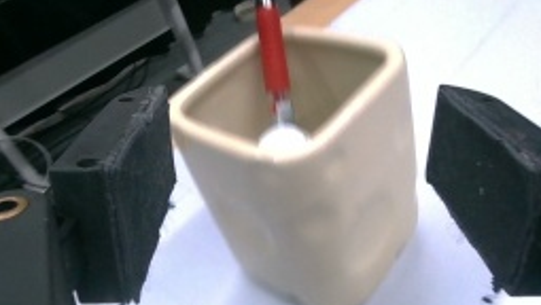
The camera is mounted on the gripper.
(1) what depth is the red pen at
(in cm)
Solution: Roughly 21 centimeters.
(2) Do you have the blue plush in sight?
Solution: No.
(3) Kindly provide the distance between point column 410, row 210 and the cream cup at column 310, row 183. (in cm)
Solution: Roughly 9 centimeters.
